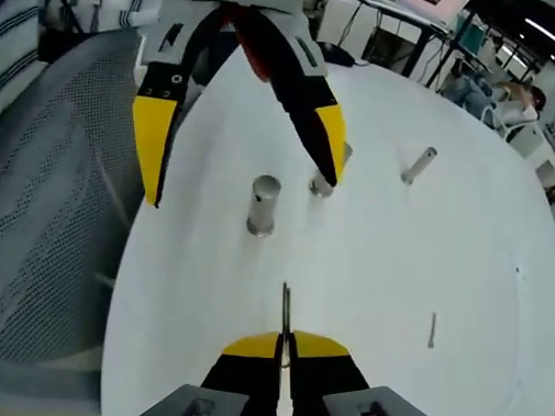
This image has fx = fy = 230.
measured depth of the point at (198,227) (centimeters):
20.6
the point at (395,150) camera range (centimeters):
30.0
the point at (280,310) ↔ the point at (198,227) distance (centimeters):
10.5
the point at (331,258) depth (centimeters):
20.9
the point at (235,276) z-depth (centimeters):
18.9
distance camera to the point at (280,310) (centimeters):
18.0
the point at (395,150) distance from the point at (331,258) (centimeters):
20.0
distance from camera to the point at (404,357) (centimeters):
16.7
